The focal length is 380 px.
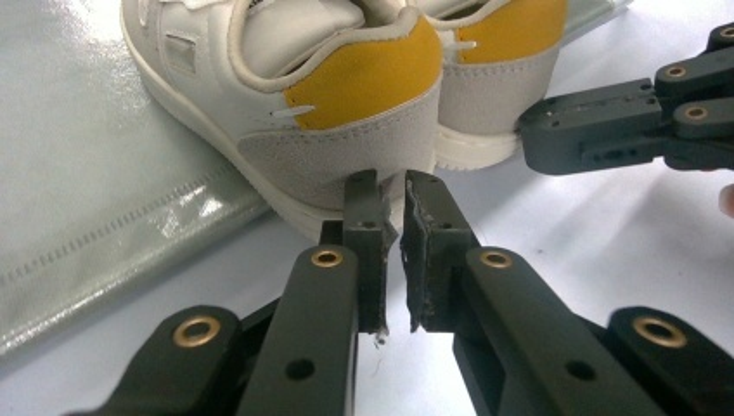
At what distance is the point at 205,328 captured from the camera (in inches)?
2.35

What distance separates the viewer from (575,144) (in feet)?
0.400

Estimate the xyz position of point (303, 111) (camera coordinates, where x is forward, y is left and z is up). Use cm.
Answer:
(8.0, 1.3, 2.0)

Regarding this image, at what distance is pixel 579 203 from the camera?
0.605ft

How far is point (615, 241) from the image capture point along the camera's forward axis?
0.585 ft

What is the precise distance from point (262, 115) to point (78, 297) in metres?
0.093

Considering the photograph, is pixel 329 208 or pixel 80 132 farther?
pixel 80 132

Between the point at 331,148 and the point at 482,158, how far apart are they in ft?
0.246

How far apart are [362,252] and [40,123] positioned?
0.500ft

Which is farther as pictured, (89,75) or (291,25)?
(89,75)

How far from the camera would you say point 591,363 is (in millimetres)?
50

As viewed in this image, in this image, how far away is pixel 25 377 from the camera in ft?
0.371

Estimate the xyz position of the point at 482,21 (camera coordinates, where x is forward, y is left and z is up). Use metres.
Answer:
(0.109, -0.034, 0.054)

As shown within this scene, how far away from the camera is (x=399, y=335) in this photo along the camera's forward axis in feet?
0.459

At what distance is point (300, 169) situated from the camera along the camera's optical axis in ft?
0.312

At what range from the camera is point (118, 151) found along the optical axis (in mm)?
149

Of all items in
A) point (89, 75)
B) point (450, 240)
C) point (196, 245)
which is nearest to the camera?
point (450, 240)

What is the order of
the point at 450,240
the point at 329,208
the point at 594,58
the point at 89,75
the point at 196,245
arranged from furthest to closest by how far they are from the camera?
1. the point at 594,58
2. the point at 89,75
3. the point at 196,245
4. the point at 329,208
5. the point at 450,240

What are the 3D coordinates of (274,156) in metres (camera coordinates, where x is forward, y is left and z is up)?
(0.096, 0.023, 0.013)

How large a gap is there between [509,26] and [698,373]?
9.6 centimetres

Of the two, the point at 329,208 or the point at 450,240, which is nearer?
the point at 450,240

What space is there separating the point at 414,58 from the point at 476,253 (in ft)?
0.146

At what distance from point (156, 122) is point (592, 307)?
7.96 inches
